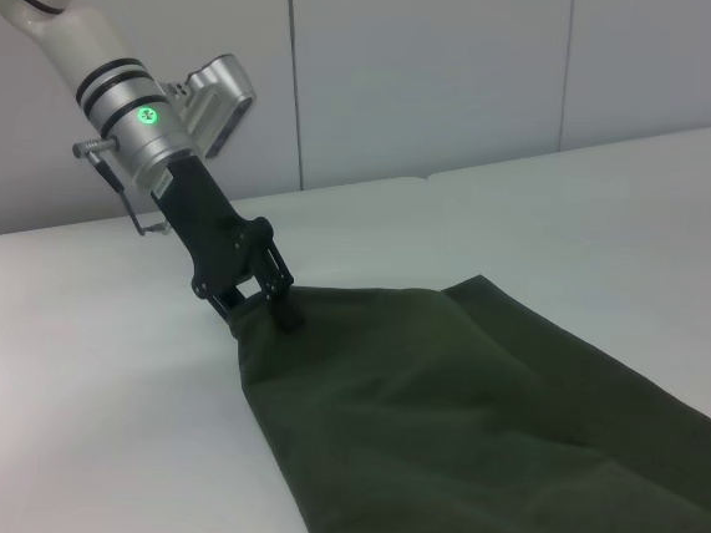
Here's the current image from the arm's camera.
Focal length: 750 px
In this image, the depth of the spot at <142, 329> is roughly 63 cm.
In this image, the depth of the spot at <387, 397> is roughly 51 cm.
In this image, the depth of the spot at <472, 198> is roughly 92 cm.
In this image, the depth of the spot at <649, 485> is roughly 42 cm.
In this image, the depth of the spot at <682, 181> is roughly 95 cm.
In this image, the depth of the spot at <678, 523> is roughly 39 cm.
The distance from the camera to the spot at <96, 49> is 58 cm.
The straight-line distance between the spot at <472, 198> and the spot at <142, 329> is 45 cm.
